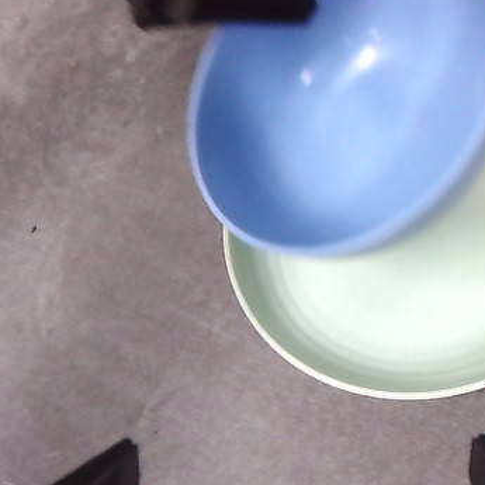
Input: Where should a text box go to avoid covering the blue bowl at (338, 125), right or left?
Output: Left
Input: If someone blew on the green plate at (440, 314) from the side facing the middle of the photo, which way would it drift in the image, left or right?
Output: Right
